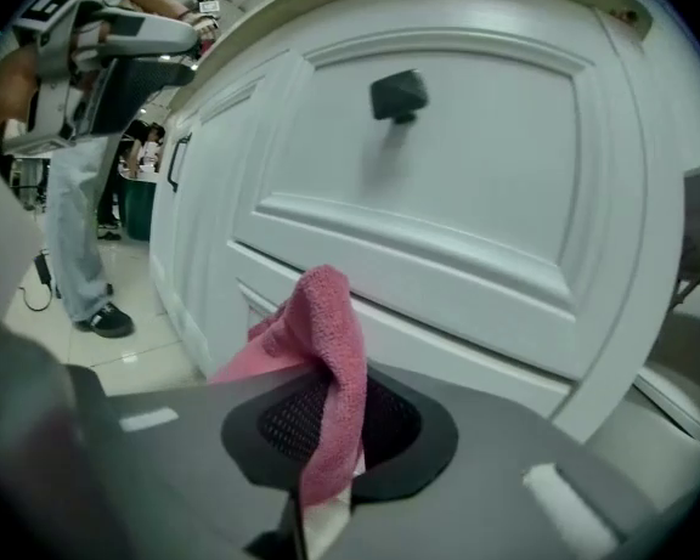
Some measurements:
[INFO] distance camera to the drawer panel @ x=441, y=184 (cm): 8.4
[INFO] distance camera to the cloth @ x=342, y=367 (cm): 8.7
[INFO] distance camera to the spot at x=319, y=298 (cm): 9.6
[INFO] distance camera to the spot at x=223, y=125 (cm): 17.4
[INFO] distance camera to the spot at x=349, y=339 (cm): 9.3
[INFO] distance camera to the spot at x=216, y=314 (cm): 19.5
